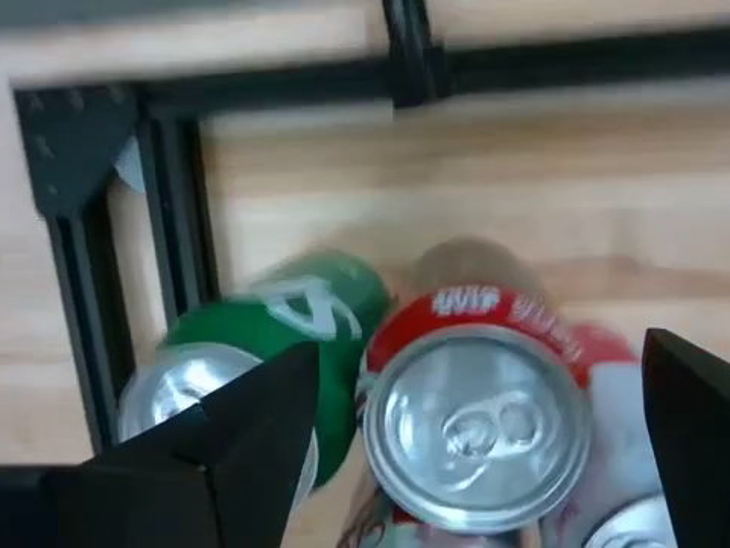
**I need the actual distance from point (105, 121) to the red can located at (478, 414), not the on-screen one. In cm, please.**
20.4

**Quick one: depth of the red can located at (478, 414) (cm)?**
11.3

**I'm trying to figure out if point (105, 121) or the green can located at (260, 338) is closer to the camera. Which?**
green can located at (260, 338)

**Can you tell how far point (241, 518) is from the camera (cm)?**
7.0

